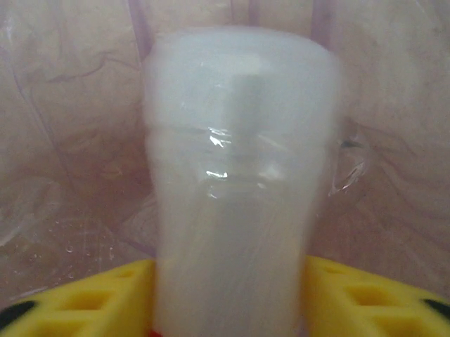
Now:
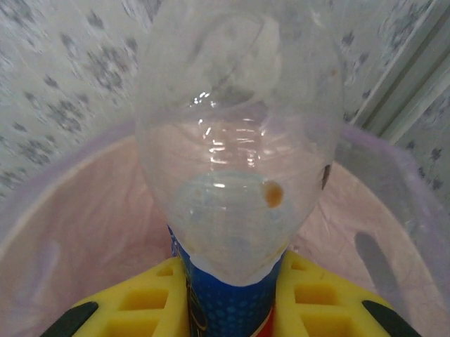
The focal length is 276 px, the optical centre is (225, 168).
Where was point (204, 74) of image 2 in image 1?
out of view
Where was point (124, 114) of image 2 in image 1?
out of view
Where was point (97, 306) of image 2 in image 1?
on the gripper
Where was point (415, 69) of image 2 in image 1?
out of view
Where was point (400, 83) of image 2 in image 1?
out of view
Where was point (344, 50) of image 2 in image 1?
out of view
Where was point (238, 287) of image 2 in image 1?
on the gripper
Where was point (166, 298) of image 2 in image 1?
on the gripper
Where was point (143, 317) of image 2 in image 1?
on the gripper
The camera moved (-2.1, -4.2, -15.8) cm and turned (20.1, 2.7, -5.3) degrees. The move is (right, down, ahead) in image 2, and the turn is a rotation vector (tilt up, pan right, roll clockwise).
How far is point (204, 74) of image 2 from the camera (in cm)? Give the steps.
In image 1: out of view, so can't triangulate
Depth ≈ 25.8 cm
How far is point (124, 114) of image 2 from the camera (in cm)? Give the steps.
In image 1: out of view, so can't triangulate
Depth ≈ 31.6 cm
